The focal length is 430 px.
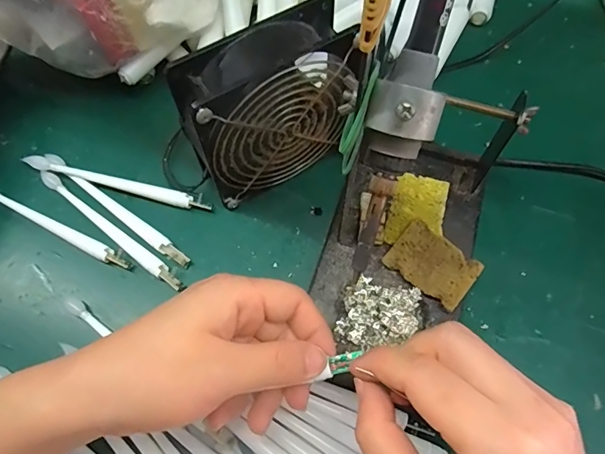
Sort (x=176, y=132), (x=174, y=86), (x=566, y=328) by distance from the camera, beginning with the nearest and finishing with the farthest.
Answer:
(x=174, y=86) < (x=566, y=328) < (x=176, y=132)

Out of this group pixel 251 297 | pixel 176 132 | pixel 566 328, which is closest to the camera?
pixel 251 297

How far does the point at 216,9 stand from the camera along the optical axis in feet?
1.14

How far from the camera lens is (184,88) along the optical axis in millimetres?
258

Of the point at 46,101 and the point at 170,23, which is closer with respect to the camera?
the point at 170,23

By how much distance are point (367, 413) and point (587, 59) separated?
1.211ft

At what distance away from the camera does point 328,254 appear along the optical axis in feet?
1.02

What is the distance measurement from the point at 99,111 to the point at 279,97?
204 mm

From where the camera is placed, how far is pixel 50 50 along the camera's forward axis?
324 mm

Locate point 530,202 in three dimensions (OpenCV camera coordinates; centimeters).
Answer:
(17.1, -1.8, 33.2)

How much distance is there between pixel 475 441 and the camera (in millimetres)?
157

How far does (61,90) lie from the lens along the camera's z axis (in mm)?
378

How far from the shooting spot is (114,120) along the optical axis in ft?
1.23

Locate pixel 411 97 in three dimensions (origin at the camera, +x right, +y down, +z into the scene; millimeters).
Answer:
(44, -52, 175)

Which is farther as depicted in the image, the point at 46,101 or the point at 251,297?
the point at 46,101

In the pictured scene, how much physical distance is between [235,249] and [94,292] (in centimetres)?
10.7

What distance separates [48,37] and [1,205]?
13.7cm

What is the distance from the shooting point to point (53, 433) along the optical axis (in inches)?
7.00

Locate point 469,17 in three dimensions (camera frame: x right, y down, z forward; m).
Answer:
(0.152, -0.191, 0.397)

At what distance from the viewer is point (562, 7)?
40.9cm

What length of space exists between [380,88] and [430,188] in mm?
158

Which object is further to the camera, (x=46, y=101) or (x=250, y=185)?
(x=46, y=101)
